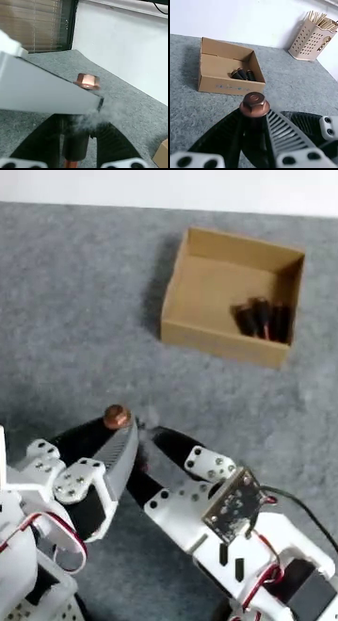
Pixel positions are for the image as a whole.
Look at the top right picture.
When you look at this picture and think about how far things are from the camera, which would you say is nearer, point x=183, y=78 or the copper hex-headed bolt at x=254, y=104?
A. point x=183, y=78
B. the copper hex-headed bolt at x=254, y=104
B. the copper hex-headed bolt at x=254, y=104
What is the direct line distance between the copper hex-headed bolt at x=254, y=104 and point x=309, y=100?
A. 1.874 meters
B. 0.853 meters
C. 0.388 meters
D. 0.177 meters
C. 0.388 meters
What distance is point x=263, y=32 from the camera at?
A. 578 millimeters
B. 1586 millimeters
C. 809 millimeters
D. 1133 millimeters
A. 578 millimeters
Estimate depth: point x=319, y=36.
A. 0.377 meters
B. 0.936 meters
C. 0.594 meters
C. 0.594 meters
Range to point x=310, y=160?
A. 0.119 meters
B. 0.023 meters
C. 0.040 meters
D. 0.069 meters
D. 0.069 meters
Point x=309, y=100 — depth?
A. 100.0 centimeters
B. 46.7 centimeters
B. 46.7 centimeters
